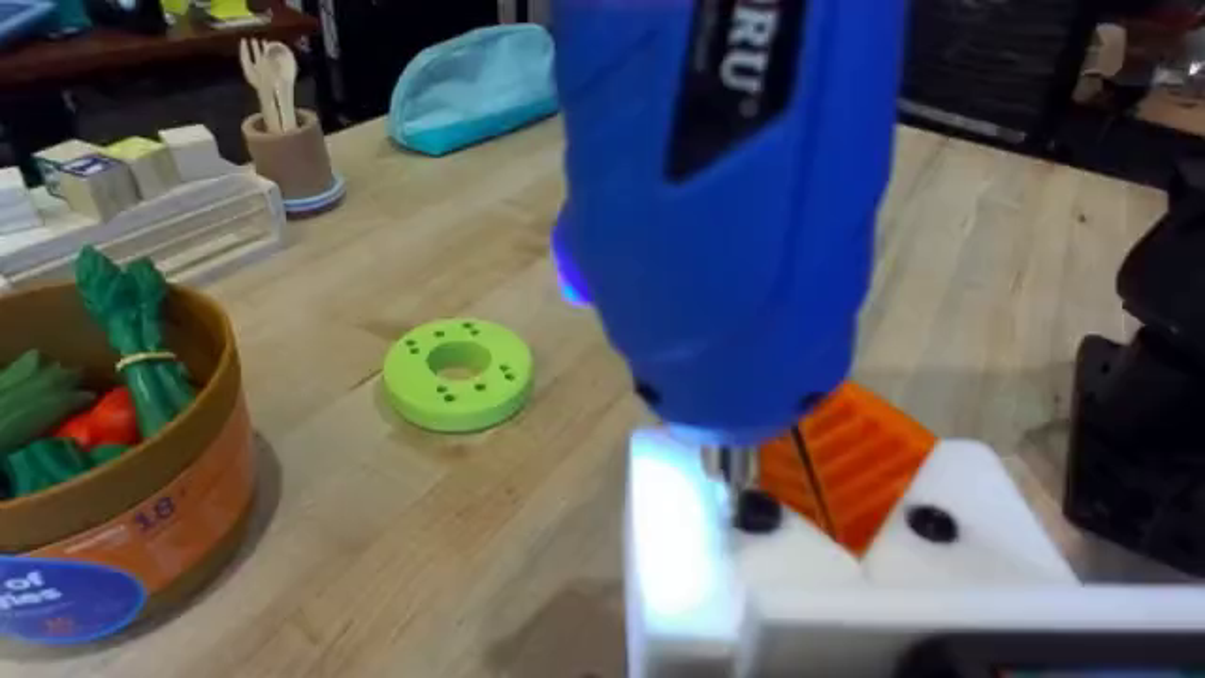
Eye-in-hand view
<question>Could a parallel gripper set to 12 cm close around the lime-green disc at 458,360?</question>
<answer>yes</answer>
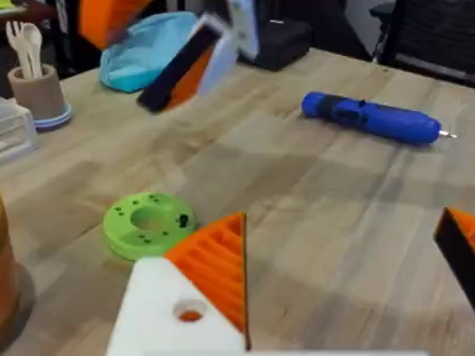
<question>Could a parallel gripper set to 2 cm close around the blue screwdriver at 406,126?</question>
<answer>no</answer>
